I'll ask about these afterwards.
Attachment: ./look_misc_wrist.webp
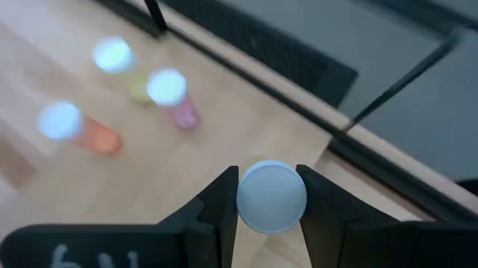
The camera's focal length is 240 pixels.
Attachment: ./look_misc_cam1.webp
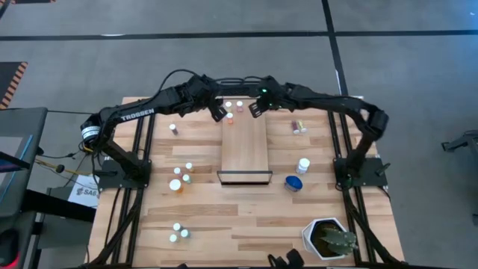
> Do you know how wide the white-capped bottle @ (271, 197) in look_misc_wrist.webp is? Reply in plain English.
The white-capped bottle @ (271, 197) in look_misc_wrist.webp is approximately 25 mm in width.
